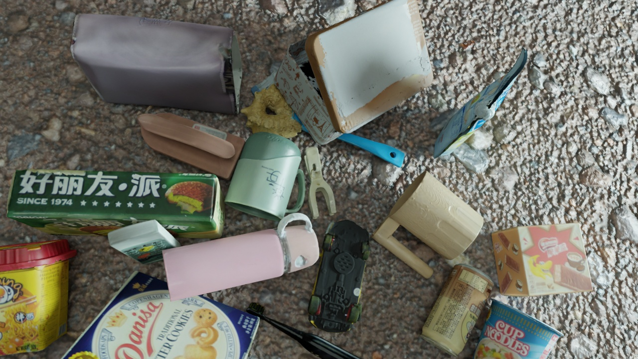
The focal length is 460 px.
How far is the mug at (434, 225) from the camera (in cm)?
65.0
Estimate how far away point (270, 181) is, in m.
0.602
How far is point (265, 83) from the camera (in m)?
0.687
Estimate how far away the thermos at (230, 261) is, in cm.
59.8
